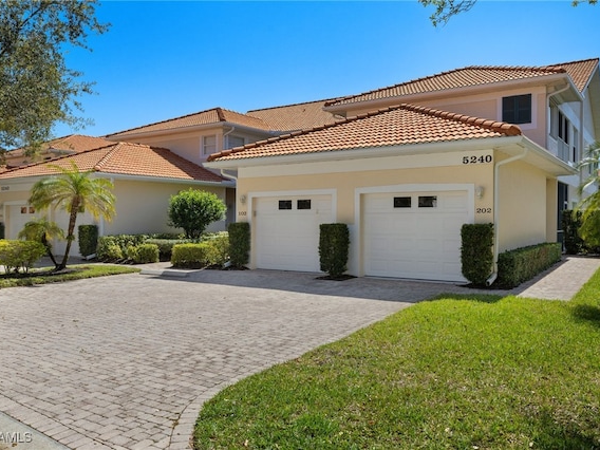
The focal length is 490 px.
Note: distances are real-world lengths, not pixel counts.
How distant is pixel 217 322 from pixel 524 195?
10.8 metres

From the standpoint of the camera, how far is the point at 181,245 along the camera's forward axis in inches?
653

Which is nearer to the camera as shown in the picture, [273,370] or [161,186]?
[273,370]

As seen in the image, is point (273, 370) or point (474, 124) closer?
point (273, 370)

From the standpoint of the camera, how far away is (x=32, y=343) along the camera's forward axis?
698cm

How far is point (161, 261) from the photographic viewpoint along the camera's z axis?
19.1 meters

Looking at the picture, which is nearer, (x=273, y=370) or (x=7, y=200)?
(x=273, y=370)

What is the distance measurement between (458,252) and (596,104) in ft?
69.1

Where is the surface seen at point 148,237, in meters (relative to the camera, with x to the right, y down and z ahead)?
(-6.28, 0.50, 20.18)

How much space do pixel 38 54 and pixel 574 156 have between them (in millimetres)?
21880

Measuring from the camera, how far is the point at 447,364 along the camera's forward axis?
5593mm

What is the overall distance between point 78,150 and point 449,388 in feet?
104

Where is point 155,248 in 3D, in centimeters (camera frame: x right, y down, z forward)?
(-548, 90, 1851)

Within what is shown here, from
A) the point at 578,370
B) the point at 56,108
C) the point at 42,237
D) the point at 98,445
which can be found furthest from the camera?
the point at 42,237

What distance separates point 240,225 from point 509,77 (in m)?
10.9

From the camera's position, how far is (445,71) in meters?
22.2

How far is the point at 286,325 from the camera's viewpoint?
8.00 metres

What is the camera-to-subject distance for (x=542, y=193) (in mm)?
17966

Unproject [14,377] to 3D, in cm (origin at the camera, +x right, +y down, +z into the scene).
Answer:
(-325, 174, 553)

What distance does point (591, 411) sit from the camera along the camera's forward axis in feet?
14.3

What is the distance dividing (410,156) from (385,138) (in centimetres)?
87

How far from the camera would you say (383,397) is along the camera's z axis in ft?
15.2

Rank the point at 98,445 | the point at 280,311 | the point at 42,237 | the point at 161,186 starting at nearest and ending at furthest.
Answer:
1. the point at 98,445
2. the point at 280,311
3. the point at 42,237
4. the point at 161,186
